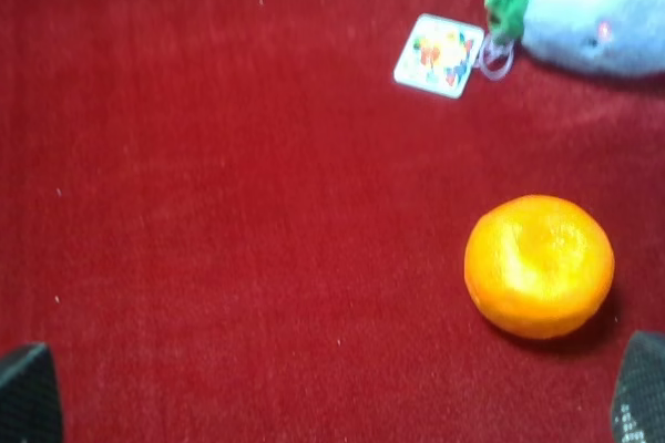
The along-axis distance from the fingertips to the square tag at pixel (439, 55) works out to 37.4 cm.
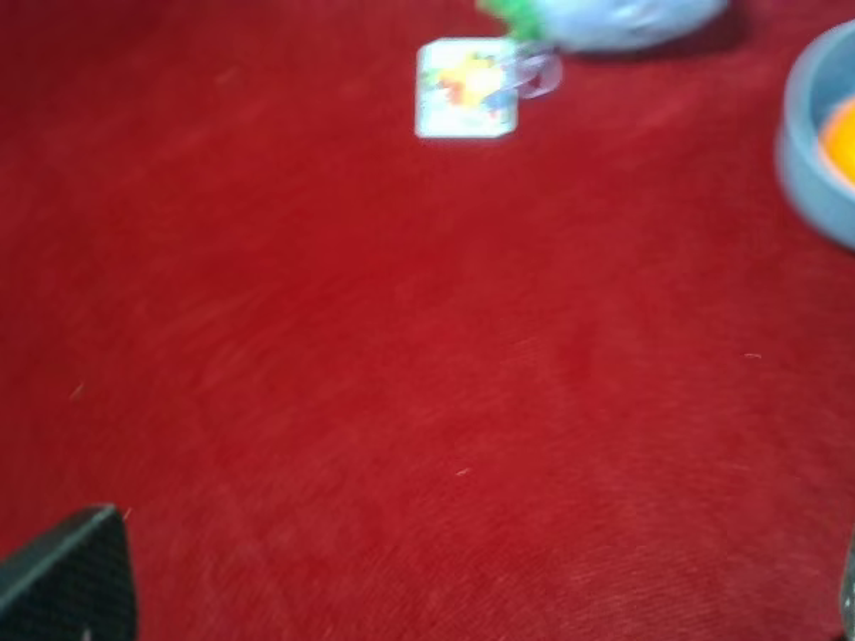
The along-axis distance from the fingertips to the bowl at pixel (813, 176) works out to 30.7 cm.
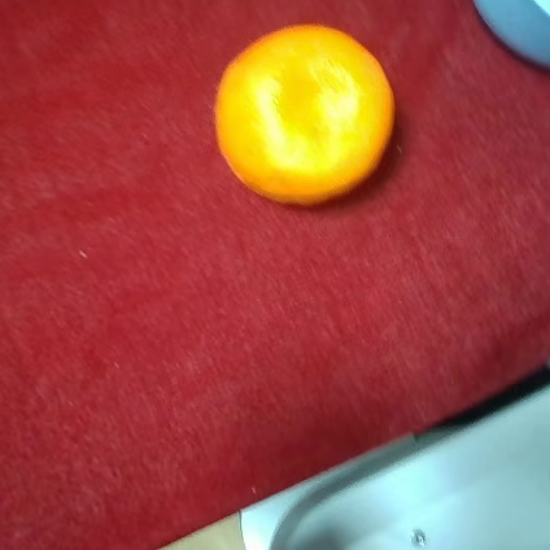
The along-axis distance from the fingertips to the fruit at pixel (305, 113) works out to 20.1 cm.
